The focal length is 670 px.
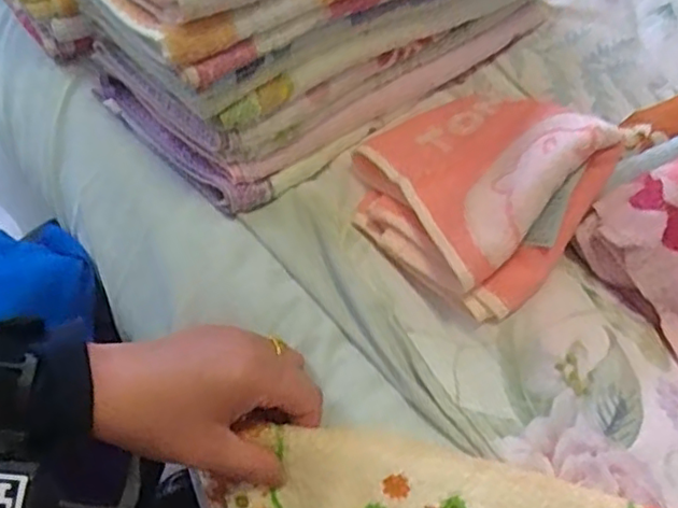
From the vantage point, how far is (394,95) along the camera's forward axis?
0.509 meters

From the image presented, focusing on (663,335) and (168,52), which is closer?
(168,52)

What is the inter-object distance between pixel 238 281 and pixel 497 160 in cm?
18.6

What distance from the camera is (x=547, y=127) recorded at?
41.4 cm

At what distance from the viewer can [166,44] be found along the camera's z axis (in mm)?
367

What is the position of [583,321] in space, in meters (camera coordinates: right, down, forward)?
(0.145, 0.040, 0.398)

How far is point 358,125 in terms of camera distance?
1.630 feet

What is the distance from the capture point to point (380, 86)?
0.495m

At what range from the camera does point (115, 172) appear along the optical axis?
50.5 centimetres

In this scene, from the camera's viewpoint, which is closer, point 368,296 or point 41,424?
point 41,424

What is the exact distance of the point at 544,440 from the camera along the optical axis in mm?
376

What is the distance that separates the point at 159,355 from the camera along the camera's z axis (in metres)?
0.363

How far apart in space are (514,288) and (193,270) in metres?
0.212

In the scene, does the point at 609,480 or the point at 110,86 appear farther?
the point at 110,86

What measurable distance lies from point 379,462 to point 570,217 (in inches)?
7.18

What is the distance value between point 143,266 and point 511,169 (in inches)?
10.19

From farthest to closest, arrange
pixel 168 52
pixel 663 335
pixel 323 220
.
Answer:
1. pixel 323 220
2. pixel 663 335
3. pixel 168 52

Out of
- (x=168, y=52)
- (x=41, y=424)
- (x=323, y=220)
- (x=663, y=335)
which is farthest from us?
(x=323, y=220)

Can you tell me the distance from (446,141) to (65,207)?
310 millimetres

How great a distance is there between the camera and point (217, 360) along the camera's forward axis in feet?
1.188

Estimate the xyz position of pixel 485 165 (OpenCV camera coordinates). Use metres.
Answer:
(0.094, -0.057, 0.430)

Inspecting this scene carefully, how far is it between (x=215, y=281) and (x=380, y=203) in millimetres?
123

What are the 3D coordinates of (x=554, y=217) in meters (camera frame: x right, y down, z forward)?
(0.129, -0.022, 0.403)
